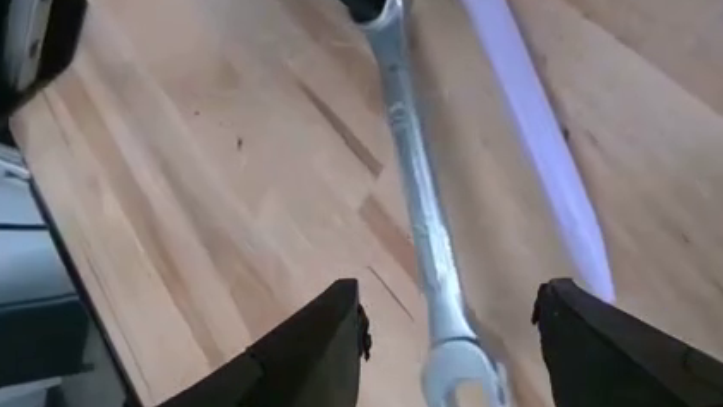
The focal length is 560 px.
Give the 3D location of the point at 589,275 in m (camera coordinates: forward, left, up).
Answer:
(0.124, -0.053, -0.017)

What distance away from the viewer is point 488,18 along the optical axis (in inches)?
5.20

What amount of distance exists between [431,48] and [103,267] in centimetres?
28.9

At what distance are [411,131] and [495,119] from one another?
25 mm

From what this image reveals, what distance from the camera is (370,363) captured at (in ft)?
0.615

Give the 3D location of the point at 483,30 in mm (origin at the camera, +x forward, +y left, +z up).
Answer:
(134, -30, 42)

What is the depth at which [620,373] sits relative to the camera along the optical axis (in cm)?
7.0

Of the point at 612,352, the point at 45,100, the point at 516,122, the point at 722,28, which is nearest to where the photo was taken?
the point at 612,352

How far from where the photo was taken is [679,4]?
10.4cm

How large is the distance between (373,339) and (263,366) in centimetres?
11.8

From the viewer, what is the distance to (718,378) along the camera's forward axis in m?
0.062

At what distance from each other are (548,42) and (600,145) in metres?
0.027

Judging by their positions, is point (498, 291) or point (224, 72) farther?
point (224, 72)

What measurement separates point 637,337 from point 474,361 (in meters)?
0.077

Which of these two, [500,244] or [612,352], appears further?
[500,244]

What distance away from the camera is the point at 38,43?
168mm

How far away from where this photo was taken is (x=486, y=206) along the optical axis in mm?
144

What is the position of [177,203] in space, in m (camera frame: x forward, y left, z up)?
(0.273, 0.087, 0.000)

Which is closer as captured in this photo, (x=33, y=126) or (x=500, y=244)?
(x=500, y=244)

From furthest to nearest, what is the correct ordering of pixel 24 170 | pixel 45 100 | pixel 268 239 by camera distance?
1. pixel 24 170
2. pixel 45 100
3. pixel 268 239

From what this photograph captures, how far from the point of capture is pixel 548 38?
0.409 ft

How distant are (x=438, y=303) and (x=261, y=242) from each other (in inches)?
3.74

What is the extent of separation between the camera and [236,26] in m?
0.215
